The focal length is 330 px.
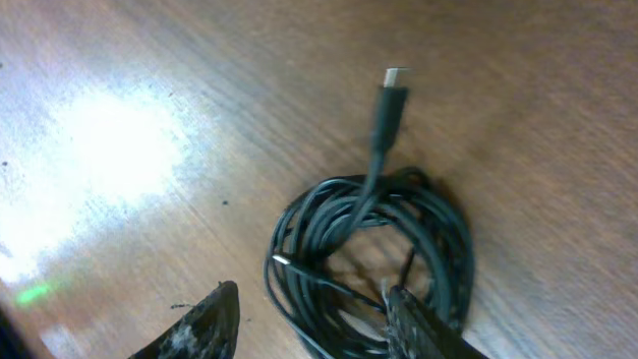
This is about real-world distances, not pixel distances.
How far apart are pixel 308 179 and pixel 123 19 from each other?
0.169 metres

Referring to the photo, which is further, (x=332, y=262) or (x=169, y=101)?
(x=169, y=101)

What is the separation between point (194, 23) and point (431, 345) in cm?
20.9

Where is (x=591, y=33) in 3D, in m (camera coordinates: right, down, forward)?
(0.109, -0.059, 0.133)

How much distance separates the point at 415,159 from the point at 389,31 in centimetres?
6.3

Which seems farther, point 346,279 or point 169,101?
point 169,101

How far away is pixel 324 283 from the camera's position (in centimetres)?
17.3

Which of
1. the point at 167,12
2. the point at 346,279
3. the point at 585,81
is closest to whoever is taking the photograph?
the point at 585,81

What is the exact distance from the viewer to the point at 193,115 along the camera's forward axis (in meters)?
0.205

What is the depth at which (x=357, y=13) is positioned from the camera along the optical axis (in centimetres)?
16.4

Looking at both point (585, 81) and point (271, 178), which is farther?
point (271, 178)

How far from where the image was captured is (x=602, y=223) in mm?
137

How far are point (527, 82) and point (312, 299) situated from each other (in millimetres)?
143

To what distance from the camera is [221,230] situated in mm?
206

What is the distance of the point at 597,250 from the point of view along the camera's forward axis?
138 mm

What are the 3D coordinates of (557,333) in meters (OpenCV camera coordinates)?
(0.106, 0.068, 0.146)

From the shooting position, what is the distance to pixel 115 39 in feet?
0.727

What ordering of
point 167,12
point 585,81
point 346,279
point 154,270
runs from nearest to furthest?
point 585,81
point 346,279
point 167,12
point 154,270

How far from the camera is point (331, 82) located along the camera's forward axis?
0.172m

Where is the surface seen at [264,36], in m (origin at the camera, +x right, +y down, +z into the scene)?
(-0.031, -0.080, 0.182)

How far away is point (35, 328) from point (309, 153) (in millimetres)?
309

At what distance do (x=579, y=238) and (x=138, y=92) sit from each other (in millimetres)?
259

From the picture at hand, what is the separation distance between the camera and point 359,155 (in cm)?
17.0
